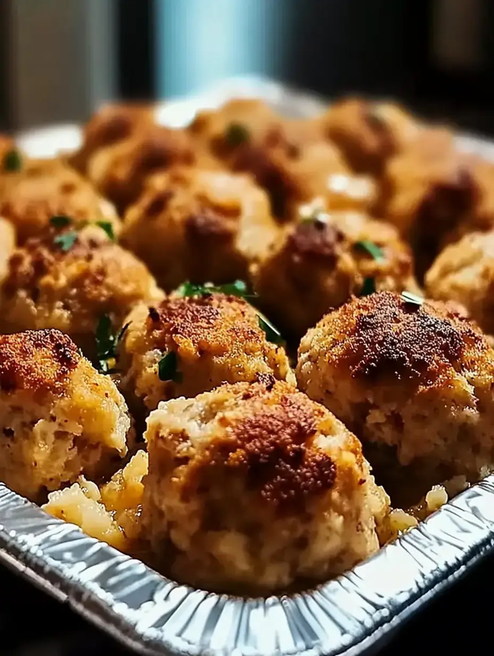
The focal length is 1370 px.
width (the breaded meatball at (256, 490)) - 4.4cm
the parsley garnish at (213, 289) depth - 33.3cm
